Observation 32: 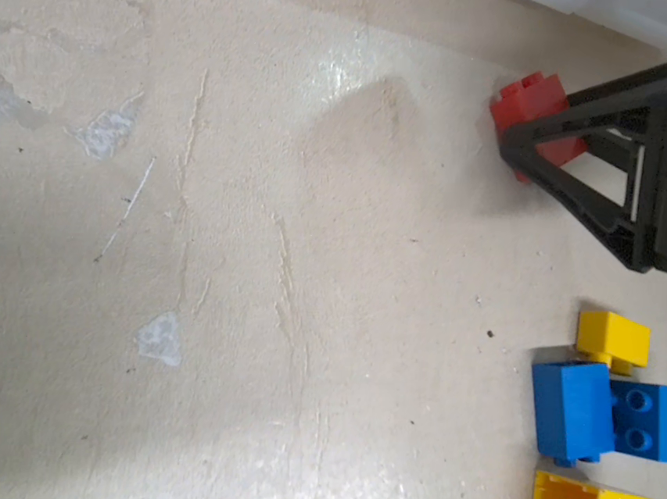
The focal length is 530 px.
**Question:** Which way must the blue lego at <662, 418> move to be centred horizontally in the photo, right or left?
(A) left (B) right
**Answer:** A

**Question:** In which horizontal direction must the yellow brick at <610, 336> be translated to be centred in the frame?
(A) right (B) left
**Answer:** B

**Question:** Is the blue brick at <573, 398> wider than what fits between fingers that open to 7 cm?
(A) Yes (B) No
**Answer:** B

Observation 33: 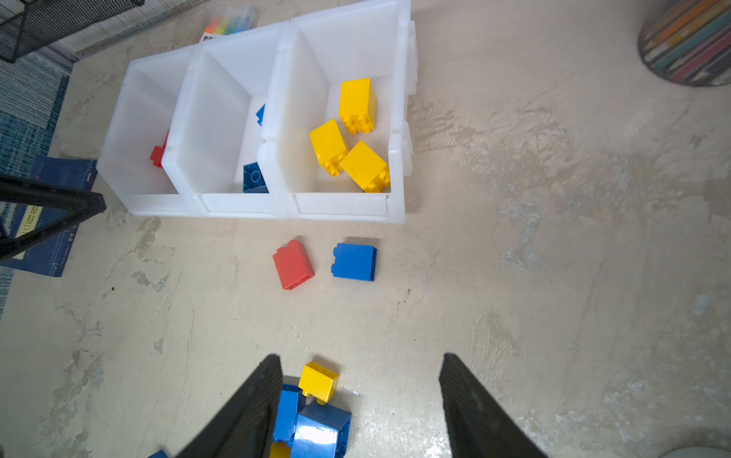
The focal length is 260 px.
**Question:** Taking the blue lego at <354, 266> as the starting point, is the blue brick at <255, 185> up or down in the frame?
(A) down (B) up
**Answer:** B

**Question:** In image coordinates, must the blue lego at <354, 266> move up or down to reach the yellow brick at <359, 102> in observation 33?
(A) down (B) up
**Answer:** B

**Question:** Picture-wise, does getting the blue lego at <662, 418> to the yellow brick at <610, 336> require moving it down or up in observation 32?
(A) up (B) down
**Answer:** A

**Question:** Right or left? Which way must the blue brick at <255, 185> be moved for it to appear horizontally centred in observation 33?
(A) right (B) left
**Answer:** A

